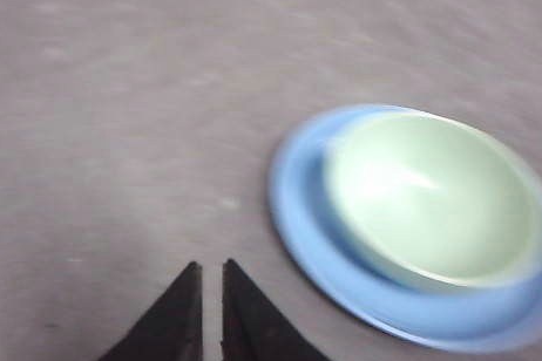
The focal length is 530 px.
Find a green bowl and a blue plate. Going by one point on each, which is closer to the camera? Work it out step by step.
Green bowl: at (432, 198), depth ≈ 40.9 cm
Blue plate: at (498, 319), depth ≈ 34.8 cm
Compare the depths: 34.8 < 40.9
Closer to the camera: blue plate
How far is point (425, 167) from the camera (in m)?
0.42
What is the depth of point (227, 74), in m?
0.51
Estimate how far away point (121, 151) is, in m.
0.44
